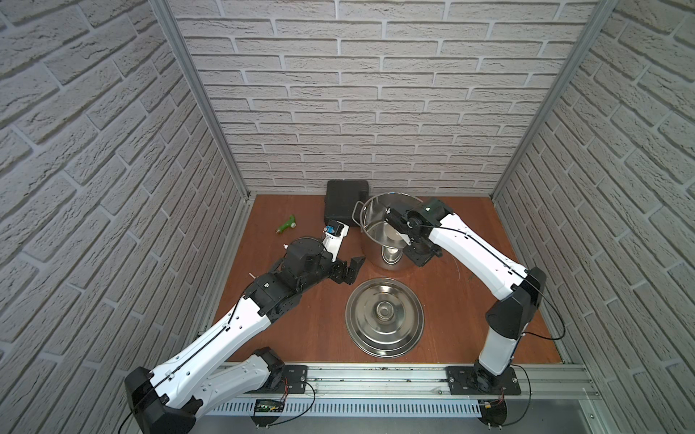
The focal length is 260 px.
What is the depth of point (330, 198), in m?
1.145
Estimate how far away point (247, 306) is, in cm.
47.8
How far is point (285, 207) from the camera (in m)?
1.178
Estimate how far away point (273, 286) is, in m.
0.503
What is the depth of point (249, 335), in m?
0.469
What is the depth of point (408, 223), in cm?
56.1
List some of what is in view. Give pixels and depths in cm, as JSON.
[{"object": "black plastic tool case", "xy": [341, 196], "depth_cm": 116.0}, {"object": "green plastic tap fitting", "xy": [290, 222], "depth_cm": 109.7}, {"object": "white ventilation grille strip", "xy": [232, 407], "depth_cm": 71.5}, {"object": "small green circuit board", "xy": [260, 405], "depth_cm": 73.6}, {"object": "aluminium front rail", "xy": [373, 382], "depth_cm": 79.0}]
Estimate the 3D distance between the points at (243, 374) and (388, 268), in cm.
58.6
